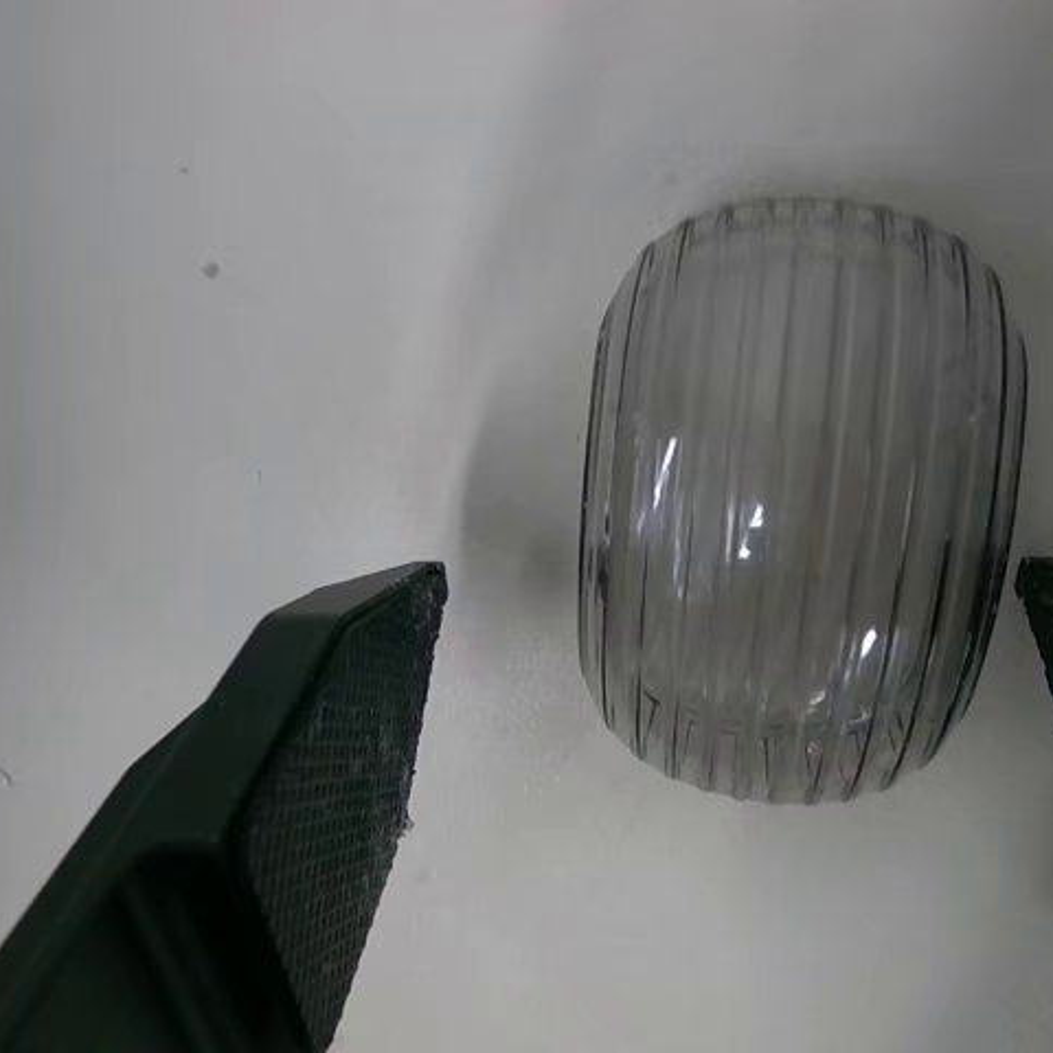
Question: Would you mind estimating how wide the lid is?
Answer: 43 millimeters

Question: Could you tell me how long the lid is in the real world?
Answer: 63 millimeters

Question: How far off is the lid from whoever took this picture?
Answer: 78 millimeters

